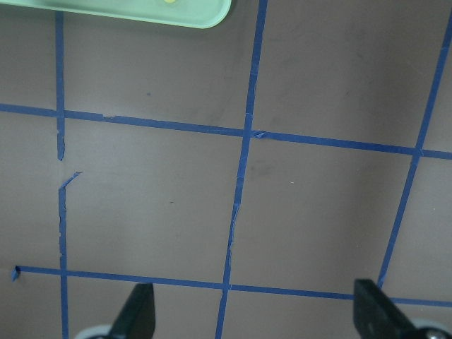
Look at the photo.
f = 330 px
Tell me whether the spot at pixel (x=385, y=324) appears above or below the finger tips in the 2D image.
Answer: Below
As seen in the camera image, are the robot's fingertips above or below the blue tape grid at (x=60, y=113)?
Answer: Below
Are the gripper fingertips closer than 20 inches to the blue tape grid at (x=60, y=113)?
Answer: Yes
